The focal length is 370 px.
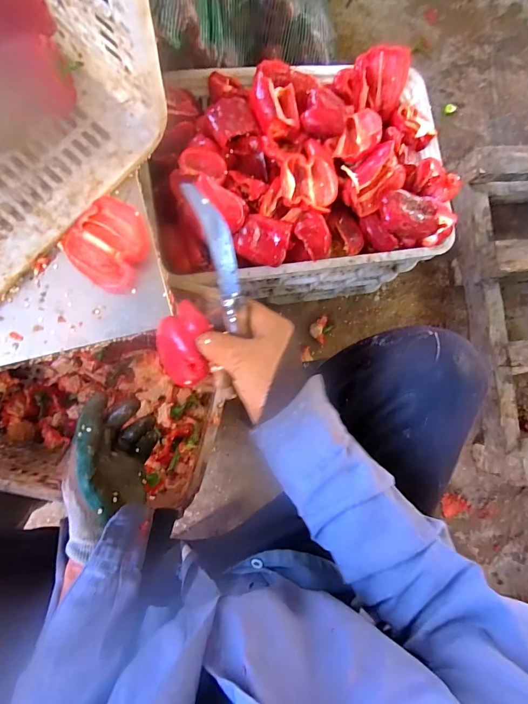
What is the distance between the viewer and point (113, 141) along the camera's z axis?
0.46m

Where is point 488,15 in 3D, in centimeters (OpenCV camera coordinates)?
(62.5, -93.6, 103.5)

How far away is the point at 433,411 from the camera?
1.276 feet

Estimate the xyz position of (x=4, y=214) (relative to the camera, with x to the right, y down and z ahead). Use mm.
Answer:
(-300, -160, 431)

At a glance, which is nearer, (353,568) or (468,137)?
(353,568)

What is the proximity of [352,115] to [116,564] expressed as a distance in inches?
28.16

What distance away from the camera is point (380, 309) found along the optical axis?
0.91m

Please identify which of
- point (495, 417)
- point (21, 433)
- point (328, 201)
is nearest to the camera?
point (328, 201)

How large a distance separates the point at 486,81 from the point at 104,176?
112.5 centimetres

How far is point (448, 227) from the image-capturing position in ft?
2.07

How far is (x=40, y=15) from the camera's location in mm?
383

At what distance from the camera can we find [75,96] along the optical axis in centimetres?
44.1

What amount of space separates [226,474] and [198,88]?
740mm

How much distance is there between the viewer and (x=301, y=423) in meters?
0.33

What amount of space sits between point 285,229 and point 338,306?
1.237 feet

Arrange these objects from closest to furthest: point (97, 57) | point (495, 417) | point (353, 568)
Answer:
point (353, 568) → point (97, 57) → point (495, 417)

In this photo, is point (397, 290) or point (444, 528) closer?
point (444, 528)

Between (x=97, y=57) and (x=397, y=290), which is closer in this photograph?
(x=97, y=57)

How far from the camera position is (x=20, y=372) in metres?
0.73

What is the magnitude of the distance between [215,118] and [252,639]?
62.3 centimetres

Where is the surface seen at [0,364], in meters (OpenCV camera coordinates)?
(-0.302, 0.015, 0.427)

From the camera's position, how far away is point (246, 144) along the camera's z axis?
59.4 cm

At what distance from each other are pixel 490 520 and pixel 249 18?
121.6cm
